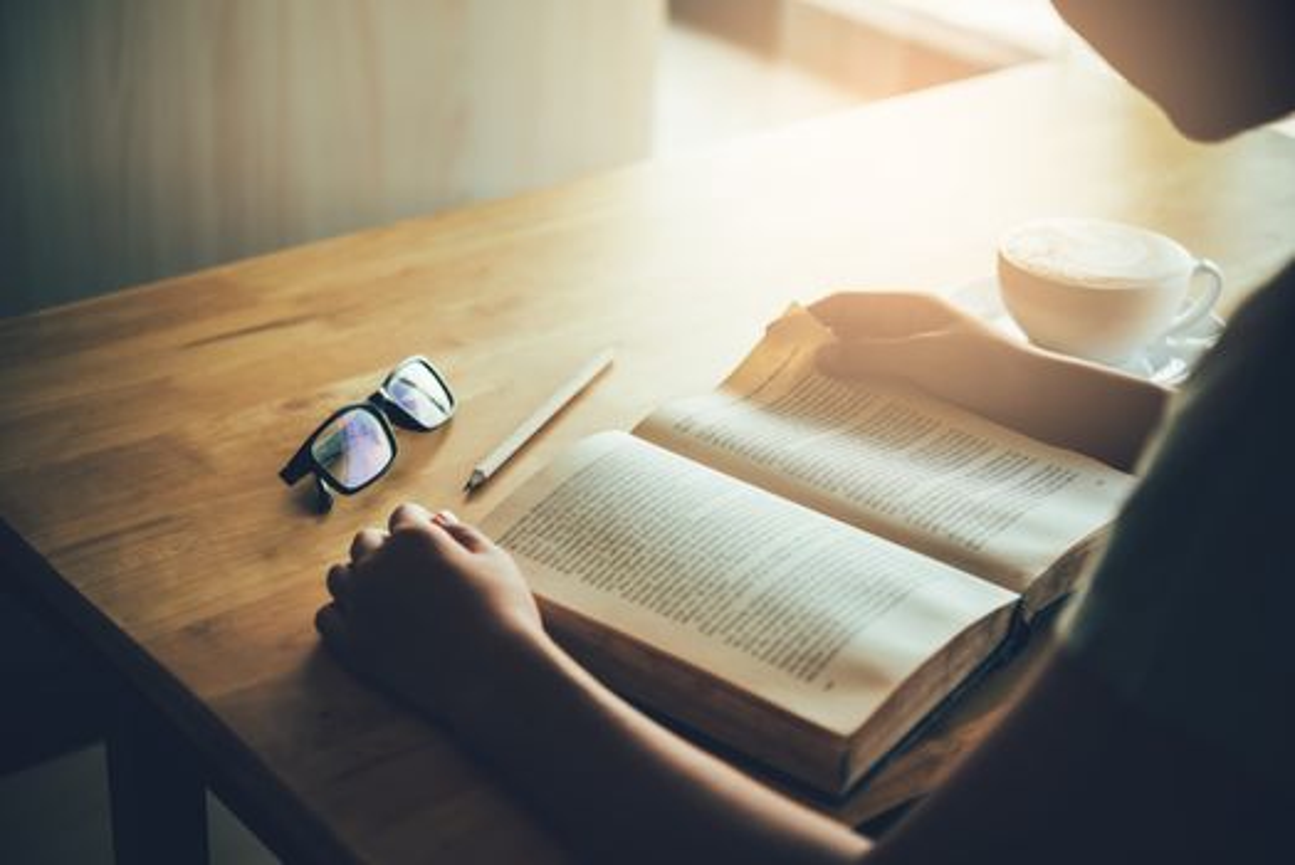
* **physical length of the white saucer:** 14 cm.
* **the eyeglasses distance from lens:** 119 cm.
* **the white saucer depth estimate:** 129 cm.
